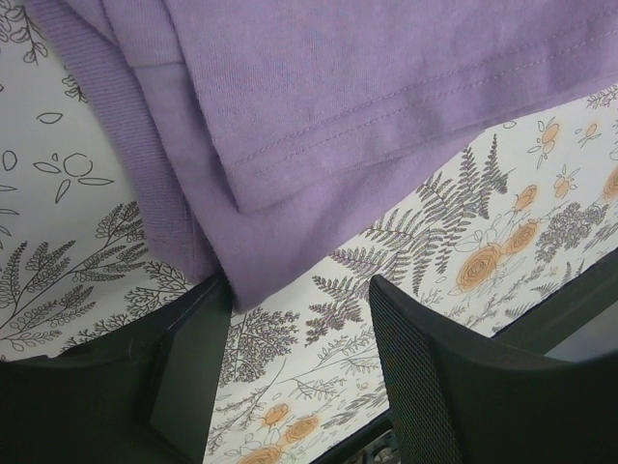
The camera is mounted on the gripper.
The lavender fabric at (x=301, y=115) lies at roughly 0.13 m from the camera.
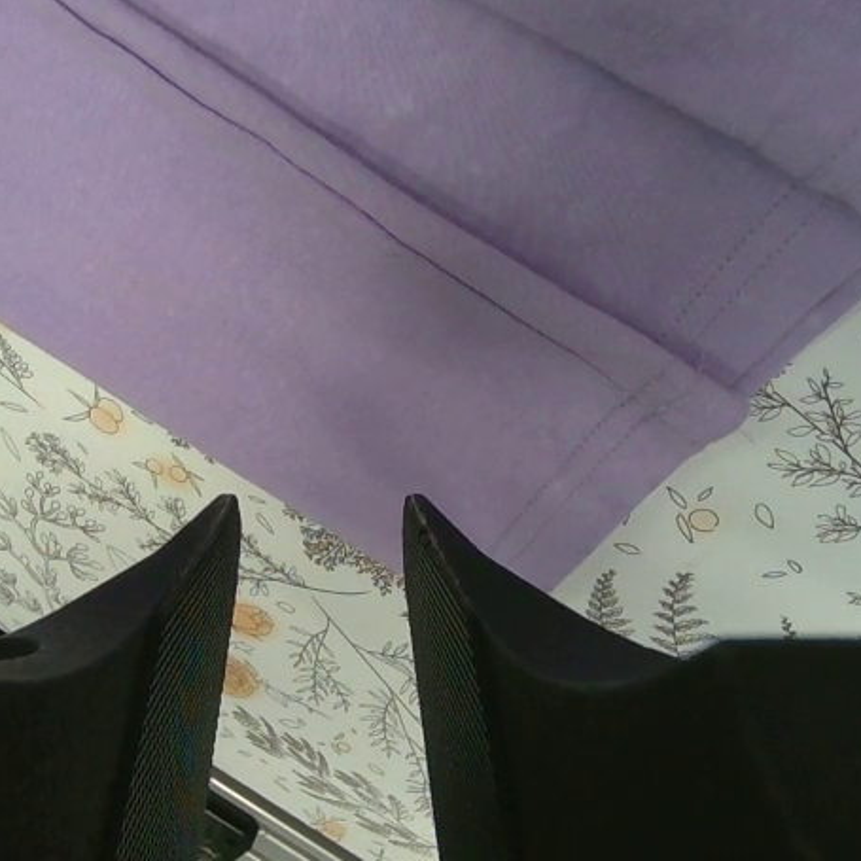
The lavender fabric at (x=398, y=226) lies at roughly 0.18 m from the camera.
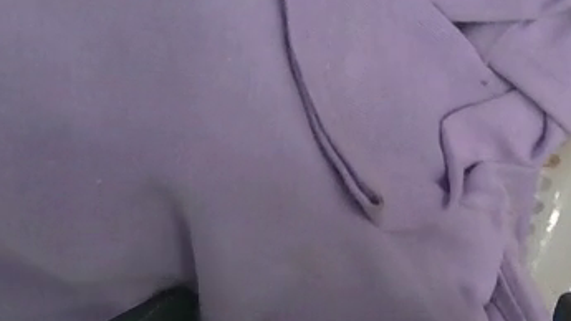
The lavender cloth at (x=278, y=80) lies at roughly 0.13 m from the camera.
